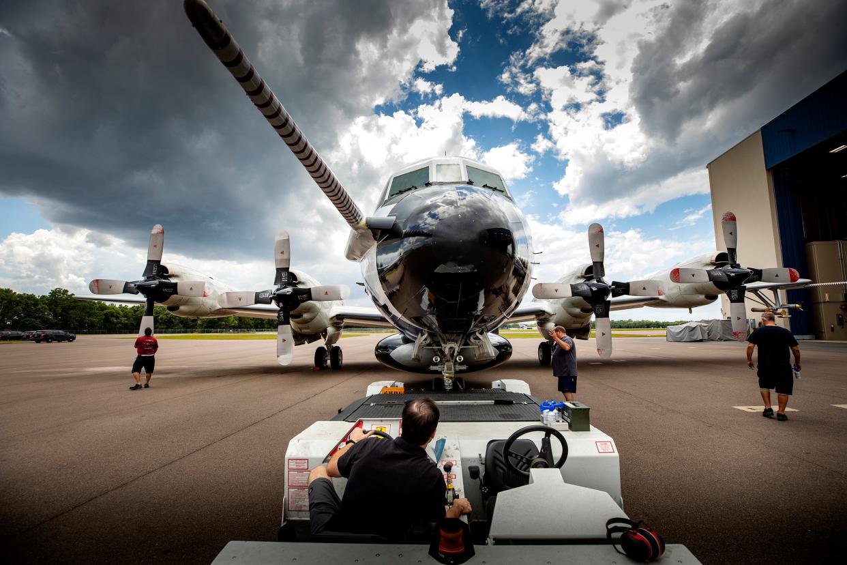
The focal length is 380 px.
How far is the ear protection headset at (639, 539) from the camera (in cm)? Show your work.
Opposite edges: (605, 523), (662, 554)
Physical span ≈ 27.0 cm
Apparent span = sqrt((662 - 605)^2 + (554 - 523)^2) = 65 px
Distance from the camera = focal length * physical span / apparent span = 380 * 27.0 / 65 = 157.8 cm
